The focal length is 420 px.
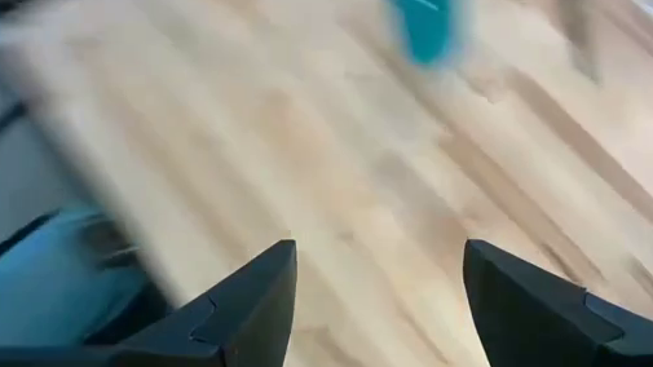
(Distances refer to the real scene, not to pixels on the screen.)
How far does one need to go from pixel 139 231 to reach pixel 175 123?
0.13 meters

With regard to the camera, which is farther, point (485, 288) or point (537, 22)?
point (537, 22)

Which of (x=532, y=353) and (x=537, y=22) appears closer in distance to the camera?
(x=532, y=353)

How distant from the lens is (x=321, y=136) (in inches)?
16.49

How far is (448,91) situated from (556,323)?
347 mm

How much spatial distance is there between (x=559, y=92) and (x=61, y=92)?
1.782ft

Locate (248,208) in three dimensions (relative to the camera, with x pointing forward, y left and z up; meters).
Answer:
(0.436, 0.078, -0.026)

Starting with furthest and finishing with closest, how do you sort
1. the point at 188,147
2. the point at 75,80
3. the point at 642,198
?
1. the point at 75,80
2. the point at 188,147
3. the point at 642,198

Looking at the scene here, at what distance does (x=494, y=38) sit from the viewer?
37.7 cm

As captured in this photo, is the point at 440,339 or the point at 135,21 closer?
the point at 440,339

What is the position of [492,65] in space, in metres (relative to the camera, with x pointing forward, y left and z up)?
(0.376, -0.151, 0.108)

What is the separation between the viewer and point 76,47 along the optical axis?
1.687 ft

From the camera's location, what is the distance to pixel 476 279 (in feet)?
0.32

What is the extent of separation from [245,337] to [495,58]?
14.85 inches

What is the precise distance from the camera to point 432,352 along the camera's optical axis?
1.224 ft

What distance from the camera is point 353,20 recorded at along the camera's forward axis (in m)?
0.42

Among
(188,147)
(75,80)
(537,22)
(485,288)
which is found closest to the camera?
(485,288)

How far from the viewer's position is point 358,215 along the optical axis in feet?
1.32

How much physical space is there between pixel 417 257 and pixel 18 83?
522 millimetres

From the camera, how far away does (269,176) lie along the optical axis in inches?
17.01

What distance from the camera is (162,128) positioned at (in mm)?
473

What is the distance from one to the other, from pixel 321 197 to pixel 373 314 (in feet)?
0.40

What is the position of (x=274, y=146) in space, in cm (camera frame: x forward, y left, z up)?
(43.2, 5.2, 3.7)
